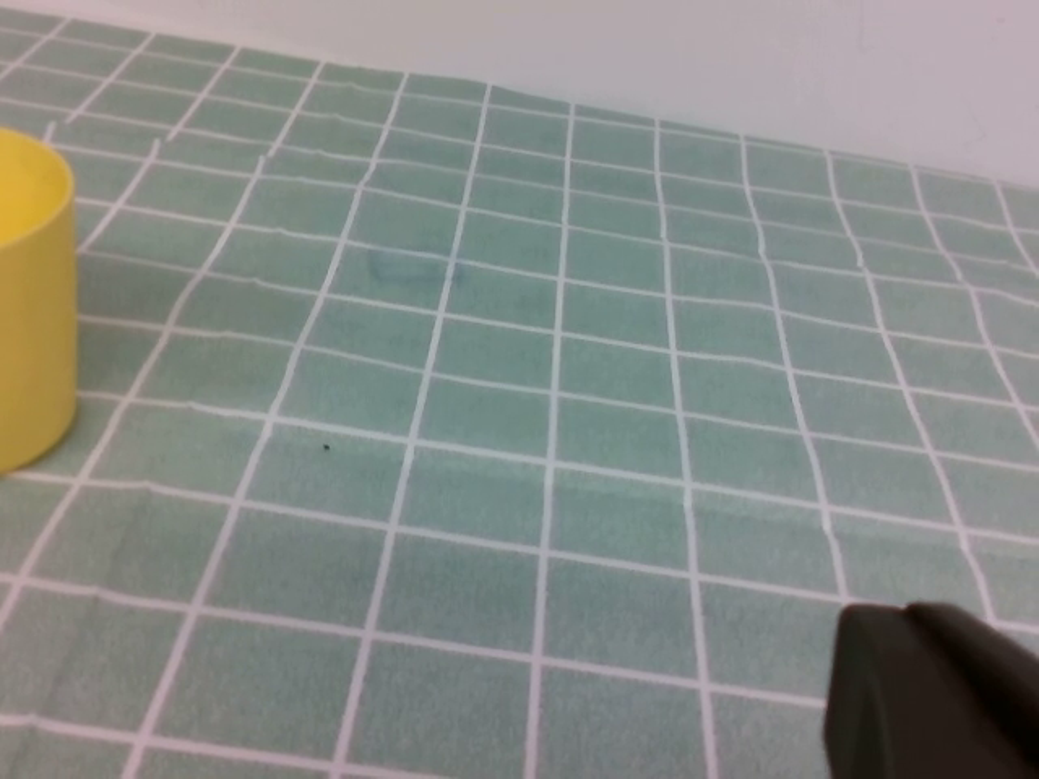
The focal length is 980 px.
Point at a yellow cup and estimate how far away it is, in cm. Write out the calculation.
Pixel: (44, 344)
Endpoints: (38, 142), (38, 456)
Apparent size = 456 − 142 = 314 px
True size ≈ 9.4 cm
Depth = focal length × true size ÷ apparent size = 980 × 9.4 ÷ 314 = 29.3 cm
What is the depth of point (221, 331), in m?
0.369
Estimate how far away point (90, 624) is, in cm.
26.7
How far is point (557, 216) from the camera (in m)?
0.474
